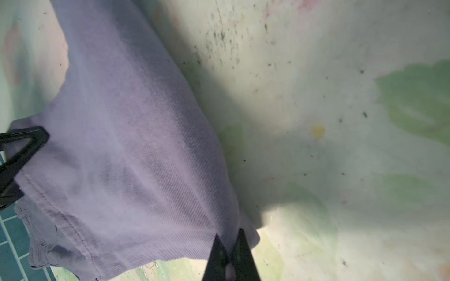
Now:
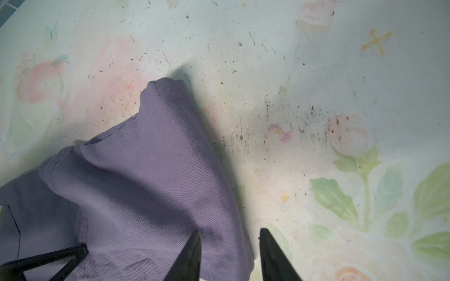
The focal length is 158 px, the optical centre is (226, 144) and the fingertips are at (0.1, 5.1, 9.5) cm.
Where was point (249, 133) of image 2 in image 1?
[235, 20]
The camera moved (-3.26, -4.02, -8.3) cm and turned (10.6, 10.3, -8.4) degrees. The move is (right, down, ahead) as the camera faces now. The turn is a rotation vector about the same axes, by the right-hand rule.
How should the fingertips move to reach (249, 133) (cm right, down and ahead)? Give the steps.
Same point in image 1: (235, 20)
Lens distortion: small
With the camera's turn undone = (235, 20) rotated by (-10.6, -10.3, 8.4) degrees = (221, 62)
Parallax in y = 62 - 133 = -71 px
Pixels from centre = 62 - 144 = -82 px
Depth = (focal length × move down - pixels from centre × move ahead) / parallax = (158 × (-4.02) - (-82) × (-8.3)) / (-71) = (-635.16 - 680.6) / (-71) = -1315.76 / (-71) = 18.5 cm
Right of the camera = (x - centre x) × depth / focal length = (249 - 226) × 18.5 / 158 = 2.7 cm
Down from the camera = (y - centre y) × depth / focal length = (133 - 144) × 18.5 / 158 = -1.3 cm
Offset = (right, down, depth) - fingertips = (2.7, -1.3, 18.5) - (0.1, 5.1, 9.5) = (2.6, -6.4, 9.0) cm
Would closing now pinch that exact spot? no
